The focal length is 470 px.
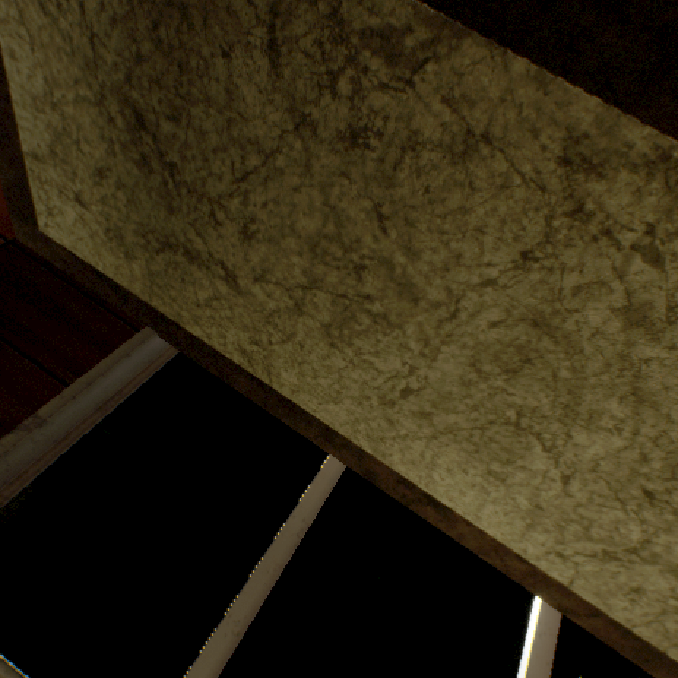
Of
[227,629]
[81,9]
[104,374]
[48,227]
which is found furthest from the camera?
[48,227]

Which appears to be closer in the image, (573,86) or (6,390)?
(573,86)

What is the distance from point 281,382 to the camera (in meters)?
2.33

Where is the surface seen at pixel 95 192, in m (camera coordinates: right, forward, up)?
(-1.13, 2.15, 0.67)

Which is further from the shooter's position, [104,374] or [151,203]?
[104,374]

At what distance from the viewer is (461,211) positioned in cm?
145

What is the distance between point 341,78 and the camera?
140 centimetres

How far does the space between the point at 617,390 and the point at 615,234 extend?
1.71 ft

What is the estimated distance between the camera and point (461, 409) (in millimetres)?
1888

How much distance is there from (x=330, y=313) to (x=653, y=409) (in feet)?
3.72

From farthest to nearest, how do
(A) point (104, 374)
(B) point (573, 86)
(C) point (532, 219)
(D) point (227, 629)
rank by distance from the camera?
(A) point (104, 374) > (D) point (227, 629) > (C) point (532, 219) > (B) point (573, 86)

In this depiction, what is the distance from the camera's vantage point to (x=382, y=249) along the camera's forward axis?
1.64 metres

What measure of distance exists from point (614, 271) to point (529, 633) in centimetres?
202

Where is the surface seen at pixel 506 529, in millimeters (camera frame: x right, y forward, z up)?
(777, 2177, -902)

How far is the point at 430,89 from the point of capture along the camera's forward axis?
4.31 ft

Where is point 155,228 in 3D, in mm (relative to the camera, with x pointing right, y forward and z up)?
(-832, 2105, 487)

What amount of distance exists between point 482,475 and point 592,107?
1418 millimetres

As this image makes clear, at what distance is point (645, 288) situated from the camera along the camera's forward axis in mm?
1347

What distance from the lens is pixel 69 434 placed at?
2239mm

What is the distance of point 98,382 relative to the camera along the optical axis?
7.54 feet

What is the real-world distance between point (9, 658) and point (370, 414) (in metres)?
1.77

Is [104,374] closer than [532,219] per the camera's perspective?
No

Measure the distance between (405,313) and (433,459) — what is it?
0.77m
